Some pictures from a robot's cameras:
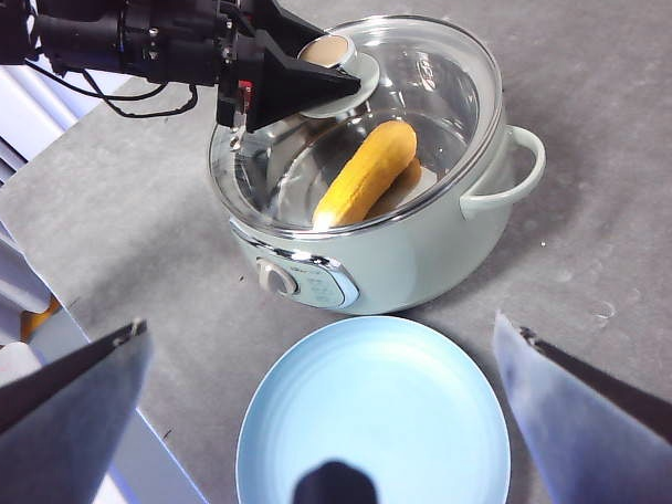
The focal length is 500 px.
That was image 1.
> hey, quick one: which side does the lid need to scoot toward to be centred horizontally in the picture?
Left
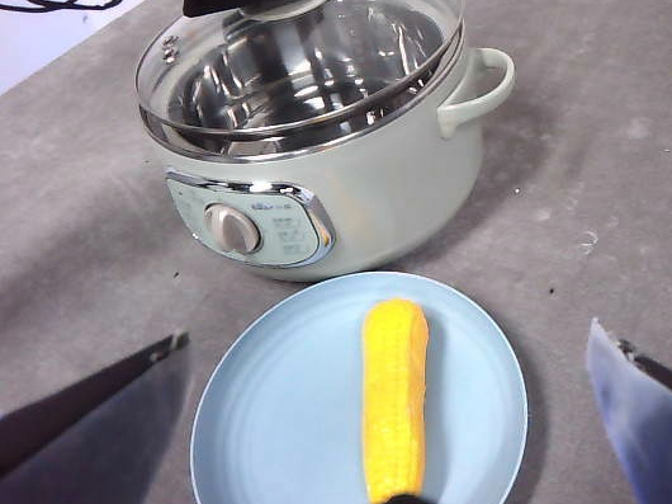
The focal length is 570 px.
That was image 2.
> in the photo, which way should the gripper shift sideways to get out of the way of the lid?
Right
